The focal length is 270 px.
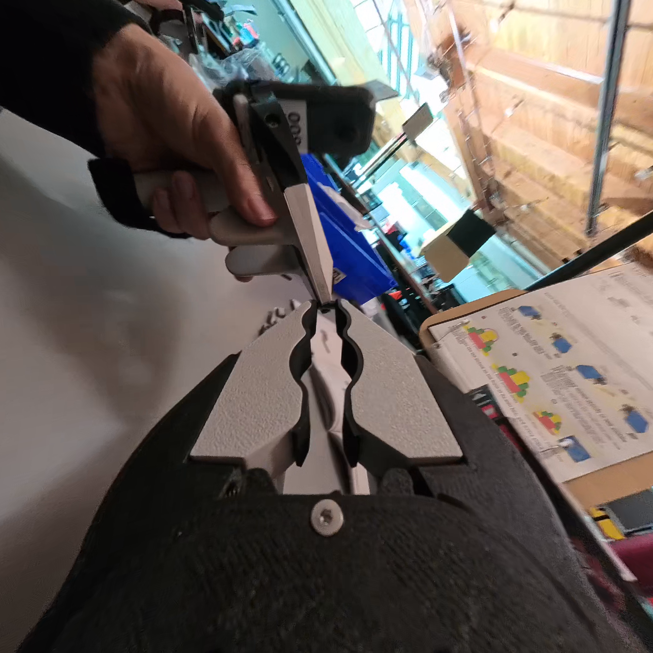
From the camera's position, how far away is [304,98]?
19.6 cm

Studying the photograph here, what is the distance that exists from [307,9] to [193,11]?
5.46 metres

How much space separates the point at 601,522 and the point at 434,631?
2.67m

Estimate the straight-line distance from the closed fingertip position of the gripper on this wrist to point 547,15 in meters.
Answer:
5.03

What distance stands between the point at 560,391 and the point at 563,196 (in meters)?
6.18

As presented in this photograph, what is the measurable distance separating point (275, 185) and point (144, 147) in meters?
0.09

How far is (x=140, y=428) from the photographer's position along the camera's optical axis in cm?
15.4

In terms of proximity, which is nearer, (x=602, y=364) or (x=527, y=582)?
(x=527, y=582)

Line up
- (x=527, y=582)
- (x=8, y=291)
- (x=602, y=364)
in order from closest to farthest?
(x=527, y=582) < (x=8, y=291) < (x=602, y=364)

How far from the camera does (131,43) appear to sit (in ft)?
0.48

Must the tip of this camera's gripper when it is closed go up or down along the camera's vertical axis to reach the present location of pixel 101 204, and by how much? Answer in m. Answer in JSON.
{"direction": "up", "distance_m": 0.088}

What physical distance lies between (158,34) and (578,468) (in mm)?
1273

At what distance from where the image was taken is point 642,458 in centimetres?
35.7

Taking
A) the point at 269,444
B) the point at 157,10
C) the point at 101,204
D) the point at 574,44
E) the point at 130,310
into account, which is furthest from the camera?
the point at 574,44

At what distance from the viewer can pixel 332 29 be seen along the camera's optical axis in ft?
14.78

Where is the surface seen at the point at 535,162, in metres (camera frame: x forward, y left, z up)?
(4.293, -3.280, 2.566)

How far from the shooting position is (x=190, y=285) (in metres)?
0.25

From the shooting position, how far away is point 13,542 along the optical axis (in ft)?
0.33

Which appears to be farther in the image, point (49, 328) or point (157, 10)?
point (157, 10)

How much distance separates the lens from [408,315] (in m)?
2.73

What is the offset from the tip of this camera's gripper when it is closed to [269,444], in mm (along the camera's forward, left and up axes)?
(-87, 14, -43)

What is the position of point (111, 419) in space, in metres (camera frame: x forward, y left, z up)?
(0.146, 0.115, -0.050)

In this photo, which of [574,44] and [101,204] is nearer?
[101,204]

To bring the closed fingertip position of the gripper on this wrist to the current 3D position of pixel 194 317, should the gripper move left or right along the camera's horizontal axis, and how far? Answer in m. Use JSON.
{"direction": "left", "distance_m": 0.113}

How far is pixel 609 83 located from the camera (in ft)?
8.01

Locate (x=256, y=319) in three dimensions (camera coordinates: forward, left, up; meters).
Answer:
(0.305, 0.078, 0.008)
